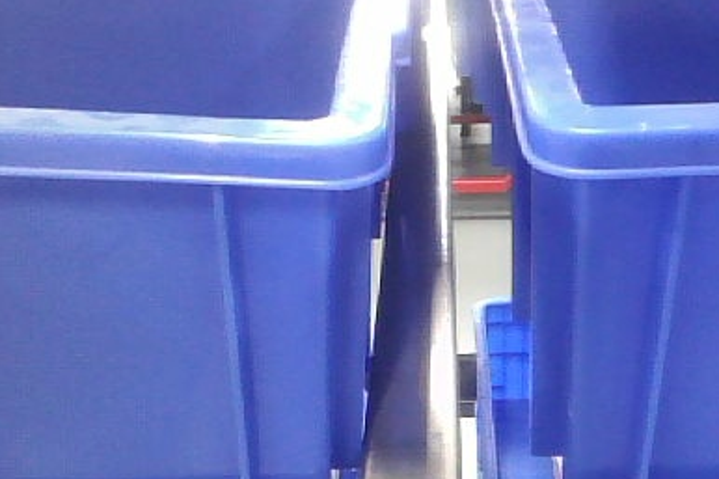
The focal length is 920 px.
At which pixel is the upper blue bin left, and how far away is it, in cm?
(129, 153), 25.0 cm
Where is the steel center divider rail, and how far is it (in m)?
(412, 463), 0.358 m
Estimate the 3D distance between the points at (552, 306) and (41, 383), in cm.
17.9
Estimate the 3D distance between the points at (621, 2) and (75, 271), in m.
0.517
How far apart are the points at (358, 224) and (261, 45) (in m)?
0.307
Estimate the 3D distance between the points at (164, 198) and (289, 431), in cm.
9.4
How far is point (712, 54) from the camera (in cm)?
70.6
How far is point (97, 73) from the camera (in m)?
0.578
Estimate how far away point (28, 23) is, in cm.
55.9
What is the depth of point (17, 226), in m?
0.279
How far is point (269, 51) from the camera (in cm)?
57.2
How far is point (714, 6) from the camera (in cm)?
68.9
